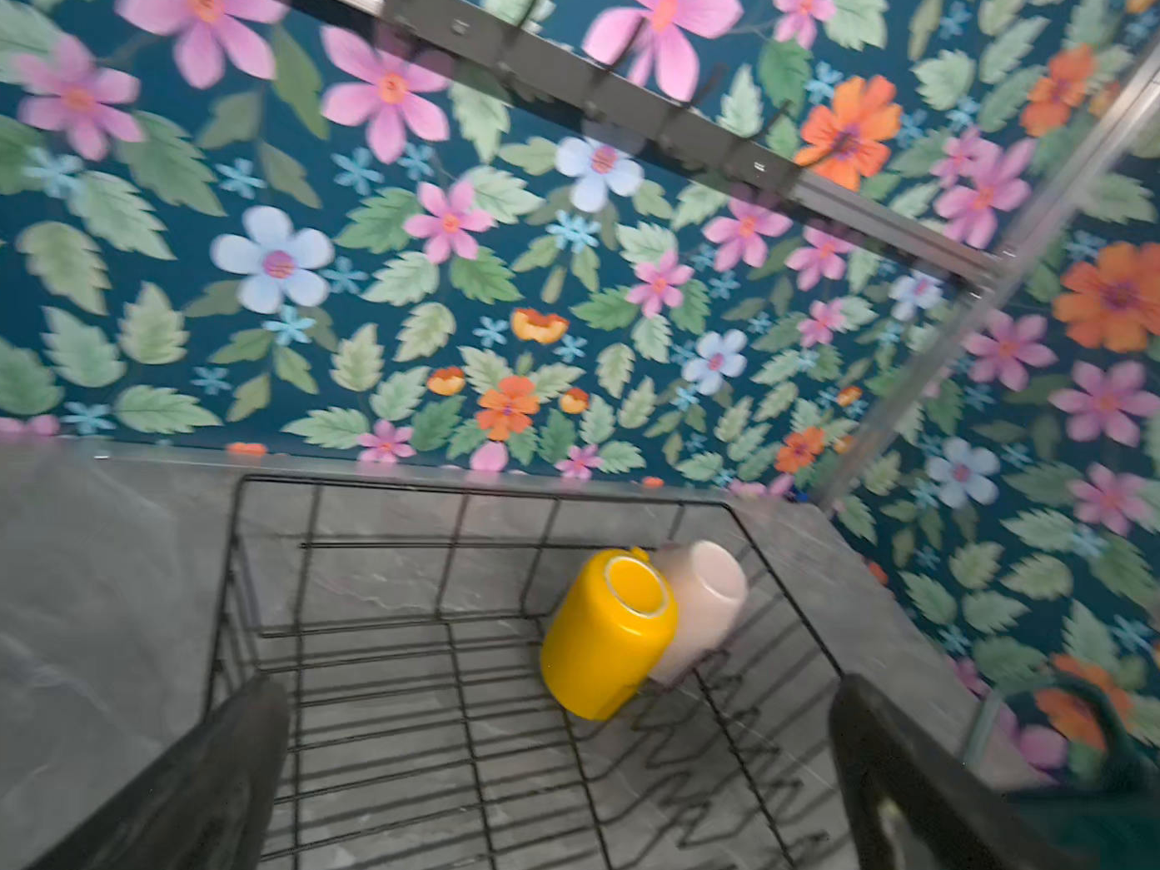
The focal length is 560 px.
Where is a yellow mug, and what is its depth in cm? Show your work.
Position in the image: (613, 627)
Edge pixels: (562, 604), (656, 662)
Span in the image = √((656 - 562)² + (662 - 604)²) = 110 px
Actual span ≈ 7.7 cm
Distance from the camera = focal length · actual span / span in the image = 560 · 7.7 / 110 = 39.2 cm
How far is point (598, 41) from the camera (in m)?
0.45
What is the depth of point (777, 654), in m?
0.60
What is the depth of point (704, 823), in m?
0.43
